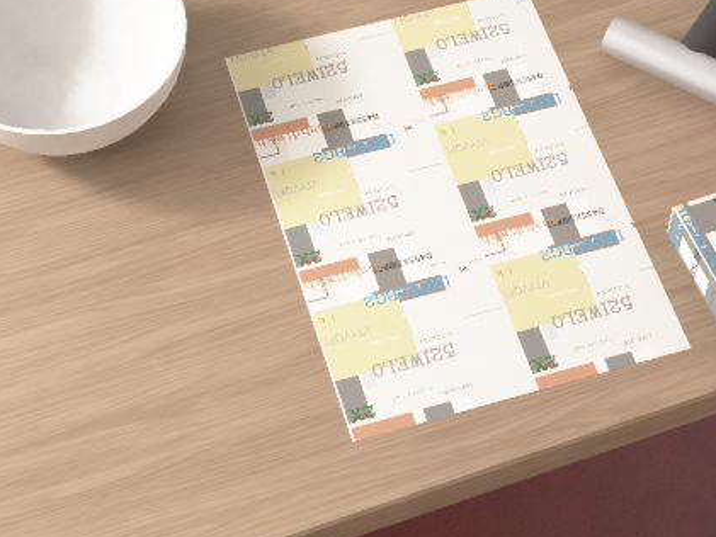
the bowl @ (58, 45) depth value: 46.9 in
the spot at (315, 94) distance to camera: 46.1 in
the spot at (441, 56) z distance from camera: 46.7 in
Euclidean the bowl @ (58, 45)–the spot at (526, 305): 14.2 in
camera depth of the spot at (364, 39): 47.1 in
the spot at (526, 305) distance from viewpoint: 42.6 in
